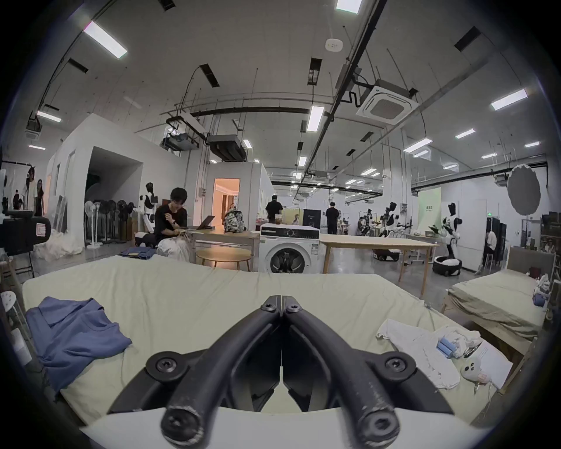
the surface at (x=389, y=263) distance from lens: 369.2cm
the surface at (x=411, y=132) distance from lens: 525.3cm
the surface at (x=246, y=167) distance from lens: 660.6cm
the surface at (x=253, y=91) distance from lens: 452.7cm
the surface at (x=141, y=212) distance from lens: 301.7cm
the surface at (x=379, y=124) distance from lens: 556.5cm
